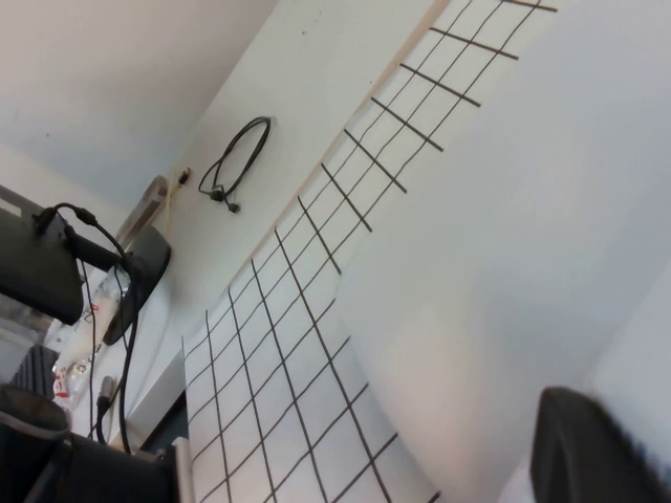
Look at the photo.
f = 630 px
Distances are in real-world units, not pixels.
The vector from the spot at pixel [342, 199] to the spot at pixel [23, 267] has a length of forty-three centimetres.
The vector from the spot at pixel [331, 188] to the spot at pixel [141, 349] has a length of thirty-eight centimetres.
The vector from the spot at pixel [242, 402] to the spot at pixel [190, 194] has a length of fifty-six centimetres.
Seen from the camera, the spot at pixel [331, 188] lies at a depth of sixty-one centimetres.
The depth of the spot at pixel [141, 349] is eighty-three centimetres.
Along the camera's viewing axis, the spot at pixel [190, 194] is one hundred three centimetres out.
